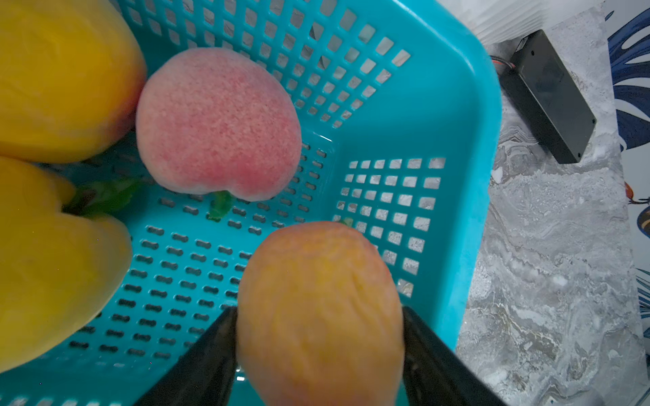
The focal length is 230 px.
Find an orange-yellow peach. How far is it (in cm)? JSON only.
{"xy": [319, 317], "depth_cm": 7.1}
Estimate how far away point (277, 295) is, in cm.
7.5
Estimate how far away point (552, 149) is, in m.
0.281
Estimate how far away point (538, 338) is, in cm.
28.7
